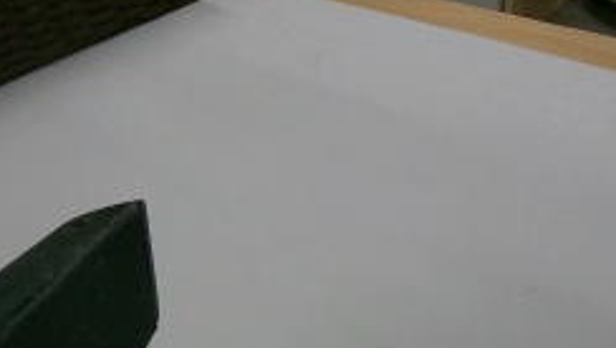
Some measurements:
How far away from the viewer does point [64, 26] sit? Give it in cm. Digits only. 47.8
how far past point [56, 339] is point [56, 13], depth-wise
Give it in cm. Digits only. 40.1
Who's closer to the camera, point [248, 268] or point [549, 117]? point [248, 268]
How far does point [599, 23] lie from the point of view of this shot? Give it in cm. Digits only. 168.9
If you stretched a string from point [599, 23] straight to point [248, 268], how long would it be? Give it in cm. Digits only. 179.4
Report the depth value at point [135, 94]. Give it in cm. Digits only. 43.0
